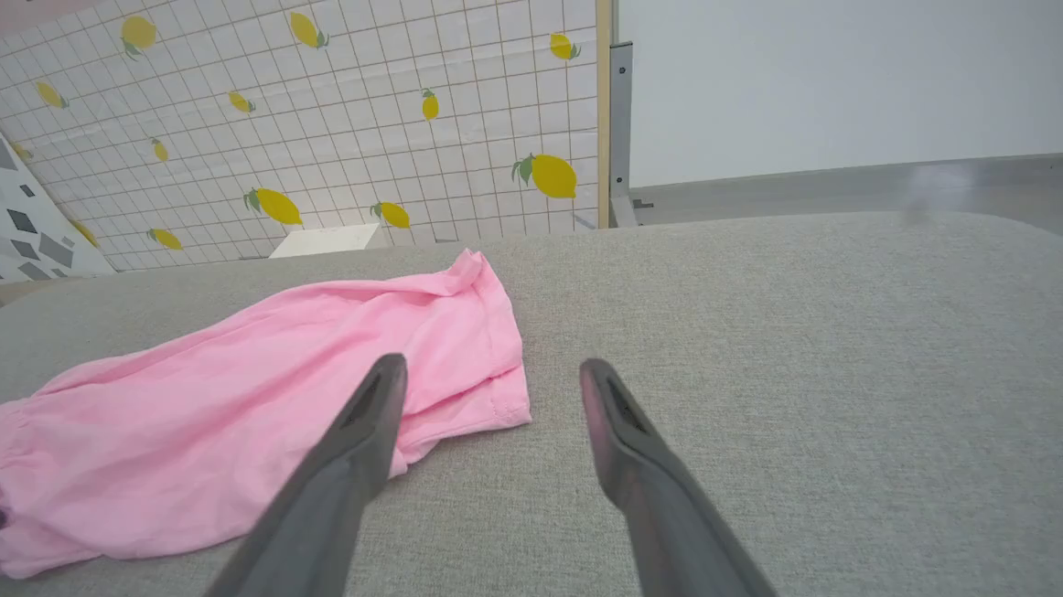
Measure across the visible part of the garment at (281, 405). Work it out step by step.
Actual span ≈ 29.2 cm
Edge pixels: (1, 508), (514, 321)
Span in pixels = √((514 − 1)² + (508 − 321)²) = 546 px
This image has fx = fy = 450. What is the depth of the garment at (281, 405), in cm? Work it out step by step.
Distance = focal length × actual span ÷ span in pixels = 450 × 29.2 ÷ 546 = 24.1 cm
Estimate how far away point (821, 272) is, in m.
0.294
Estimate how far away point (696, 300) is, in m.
0.289
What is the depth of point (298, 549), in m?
0.063
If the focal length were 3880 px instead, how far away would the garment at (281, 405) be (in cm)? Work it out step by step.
Distance = focal length × actual span ÷ span in pixels = 3880 × 29.2 ÷ 546 = 207.5 cm
